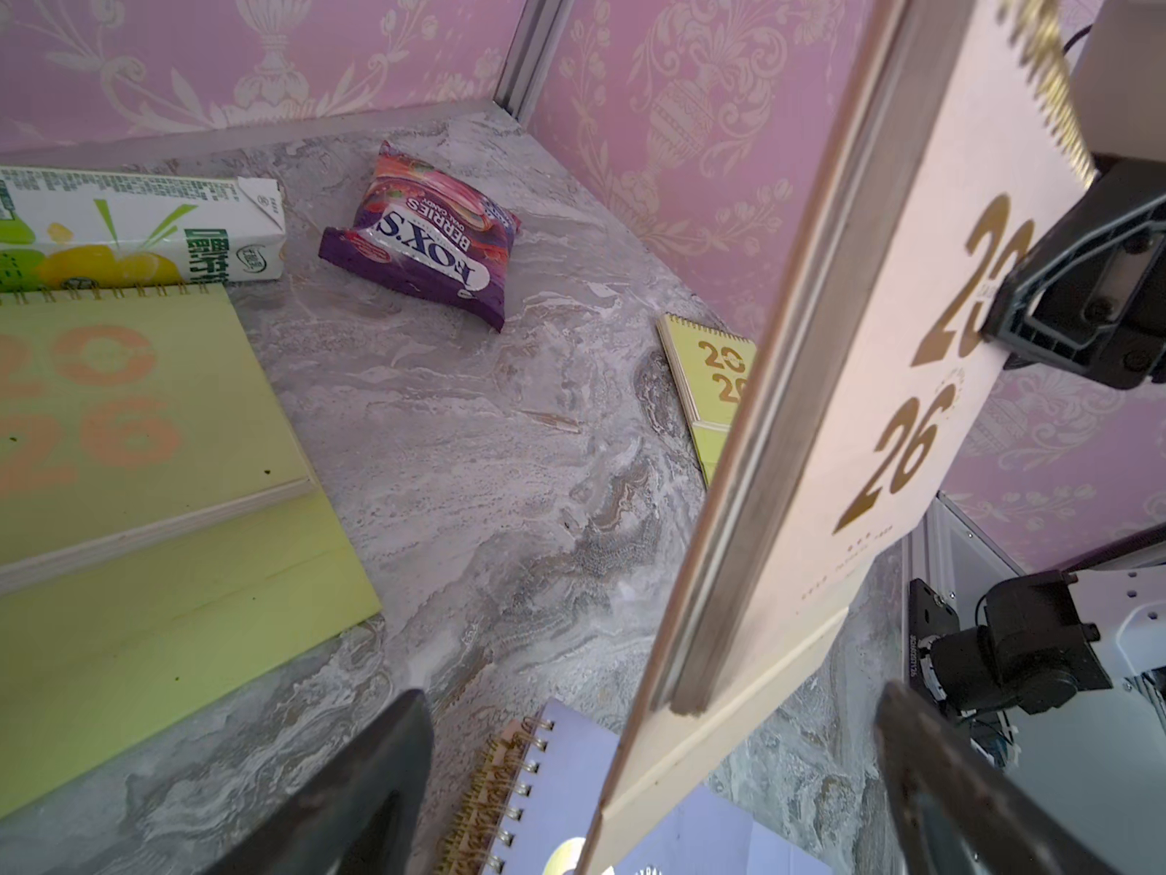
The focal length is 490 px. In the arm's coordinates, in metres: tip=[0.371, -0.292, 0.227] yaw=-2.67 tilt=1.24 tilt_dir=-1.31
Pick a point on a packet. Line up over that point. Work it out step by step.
Packet: at (423, 227)
Going straight down, the gripper lands at: (638, 715)
Offset right in the image ≈ -0.107 m
Offset up in the image ≈ 0.330 m
Image right, in the arm's axes = (cos(yaw), sin(yaw)) = (cos(-2.67), sin(-2.67)) = (-0.891, -0.454)
Image up, in the arm's axes = (-sin(yaw), cos(yaw)) = (0.454, -0.891)
Move = offset right · image right + offset up · image up = -0.107 · (-0.891, -0.454) + 0.330 · (0.454, -0.891) = (0.245, -0.245) m
Target = tip + move = (0.371, -0.292) + (0.245, -0.245) = (0.616, -0.537) m
Length of the move = √(0.245² + (-0.245)²) = 0.346 m
Already lined up (within 0.02 m)? 0.346 ≥ 0.02, so no
